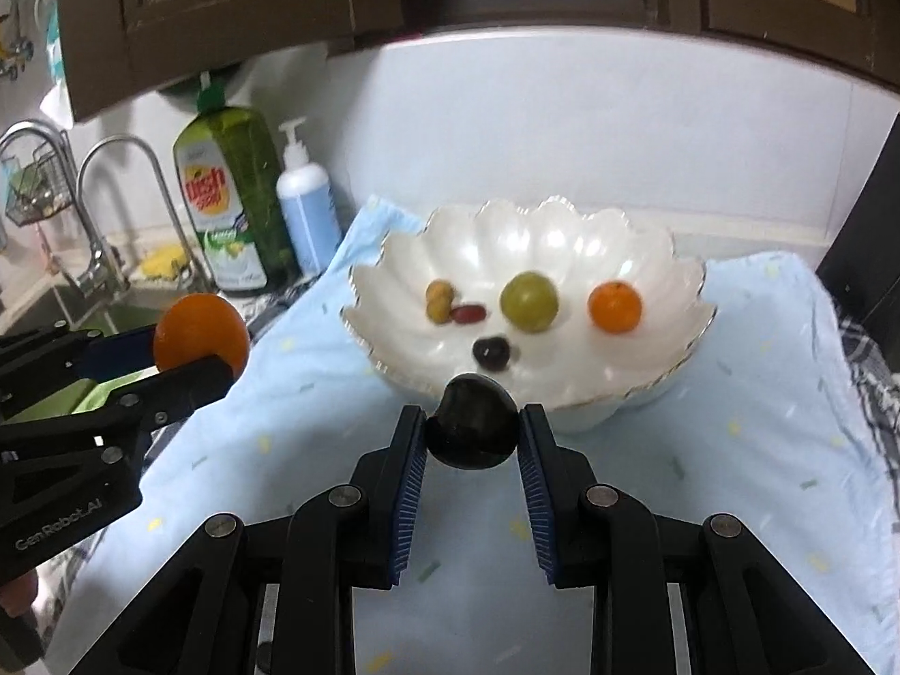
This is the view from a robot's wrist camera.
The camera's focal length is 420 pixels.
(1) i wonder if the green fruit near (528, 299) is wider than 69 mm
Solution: no
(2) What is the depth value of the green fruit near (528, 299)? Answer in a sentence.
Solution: The scene depth at the green fruit near (528, 299) is 332 mm.
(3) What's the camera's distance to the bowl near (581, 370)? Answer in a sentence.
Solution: The bowl near (581, 370) appears at a camera distance of 311 mm.
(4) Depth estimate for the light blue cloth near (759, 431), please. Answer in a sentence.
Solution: Along the camera's viewing axis, the light blue cloth near (759, 431) is 243 mm out.
